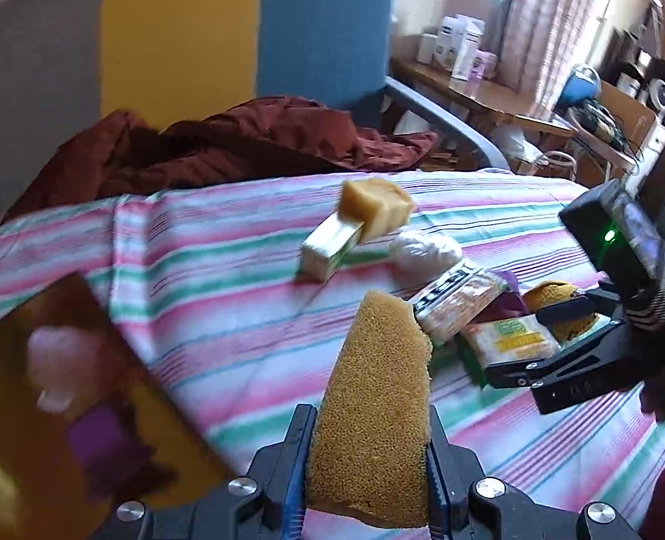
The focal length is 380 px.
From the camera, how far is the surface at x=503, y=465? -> 225 mm
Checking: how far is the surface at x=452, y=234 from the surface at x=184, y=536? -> 430 mm
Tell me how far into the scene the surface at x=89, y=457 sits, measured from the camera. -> 163 mm
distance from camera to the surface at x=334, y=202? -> 443 mm
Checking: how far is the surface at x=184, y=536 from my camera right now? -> 58 mm
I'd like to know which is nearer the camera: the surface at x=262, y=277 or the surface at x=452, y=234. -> The surface at x=262, y=277
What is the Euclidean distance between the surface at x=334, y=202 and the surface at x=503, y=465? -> 333 mm
